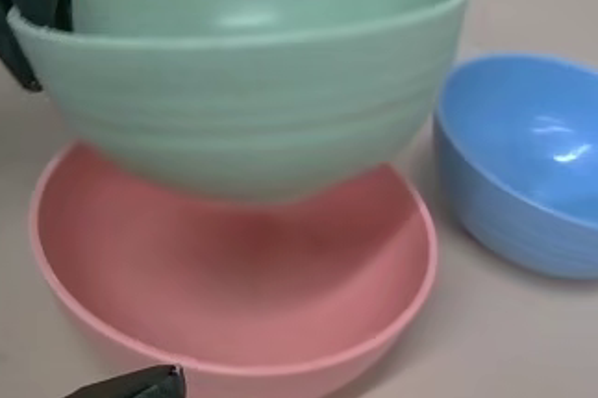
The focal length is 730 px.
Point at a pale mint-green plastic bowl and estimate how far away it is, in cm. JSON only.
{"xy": [230, 78], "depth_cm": 18.4}
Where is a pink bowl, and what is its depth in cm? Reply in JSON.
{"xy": [274, 304], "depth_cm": 29.2}
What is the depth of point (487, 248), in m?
0.349
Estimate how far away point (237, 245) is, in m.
0.306
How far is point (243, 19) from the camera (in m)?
0.293
